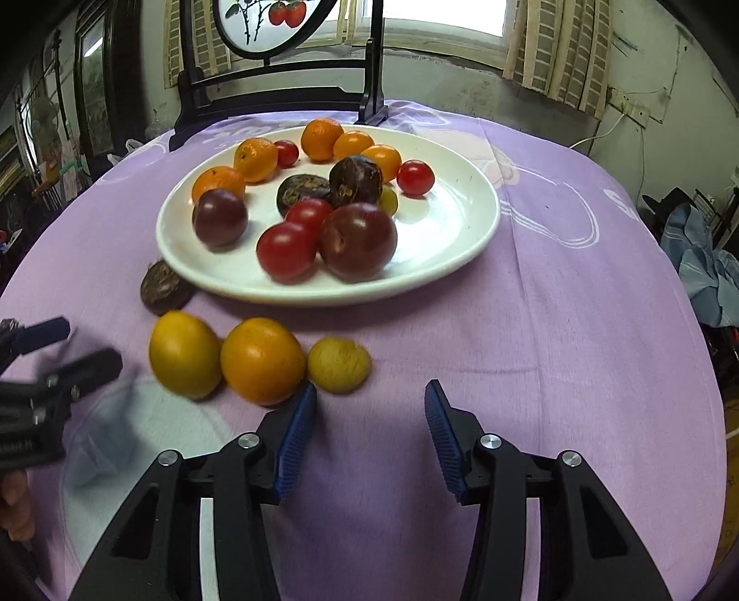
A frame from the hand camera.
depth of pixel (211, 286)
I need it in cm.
11.5 centimeters
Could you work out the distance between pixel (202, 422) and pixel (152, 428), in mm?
33 millimeters
